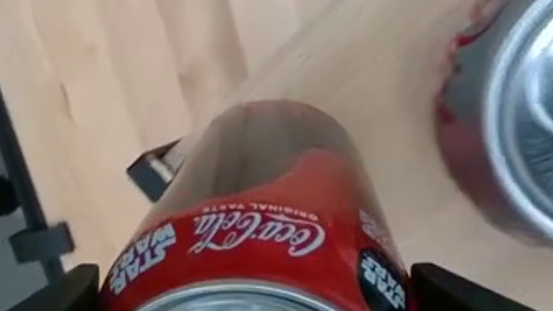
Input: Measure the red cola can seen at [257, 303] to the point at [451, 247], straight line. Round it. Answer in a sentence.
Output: The distance from the red cola can seen at [257, 303] to the point at [451, 247] is 16cm.
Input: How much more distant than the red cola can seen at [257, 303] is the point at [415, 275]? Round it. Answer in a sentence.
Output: Relative to the red cola can seen at [257, 303], the point at [415, 275] is further back by 3cm.
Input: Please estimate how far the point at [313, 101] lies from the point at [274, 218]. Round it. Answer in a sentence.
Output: From the point at [313, 101] to the point at [274, 218] it is 14cm.
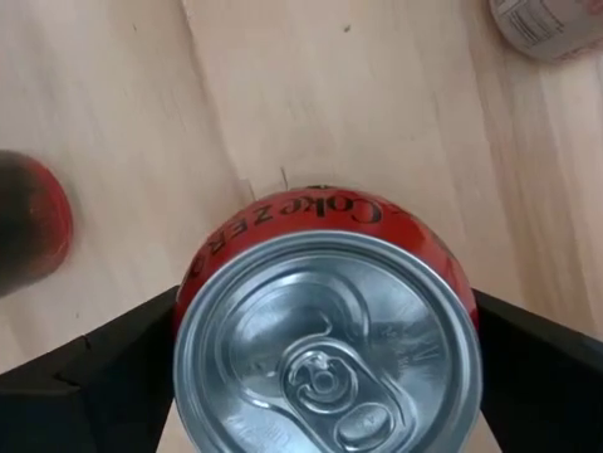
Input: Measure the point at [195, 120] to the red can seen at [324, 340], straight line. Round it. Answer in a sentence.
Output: The distance from the point at [195, 120] to the red can seen at [324, 340] is 14cm.
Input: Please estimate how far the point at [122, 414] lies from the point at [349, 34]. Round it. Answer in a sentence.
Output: From the point at [122, 414] to the point at [349, 34] it is 17cm.
